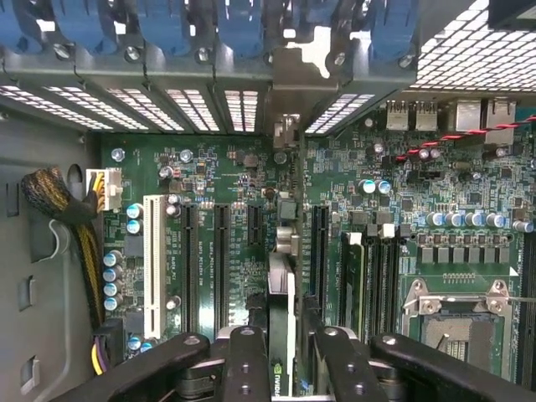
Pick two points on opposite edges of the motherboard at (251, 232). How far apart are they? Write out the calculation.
Physical size ≈ 27.4 cm
Endpoints: (104, 223), (523, 249)
Apparent size = √((523 - 104)² + (249 - 223)²) = 420 px
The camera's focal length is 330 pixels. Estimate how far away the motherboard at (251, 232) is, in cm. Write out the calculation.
Depth = focal length · physical size / apparent size = 330 · 27.4 / 420 = 21.5 cm
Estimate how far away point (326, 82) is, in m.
0.104
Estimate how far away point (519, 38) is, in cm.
11.0
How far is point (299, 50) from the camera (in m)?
0.100
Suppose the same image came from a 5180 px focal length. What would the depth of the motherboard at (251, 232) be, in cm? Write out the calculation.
Depth = focal length · physical size / apparent size = 5180 · 27.4 / 420 = 337.9 cm
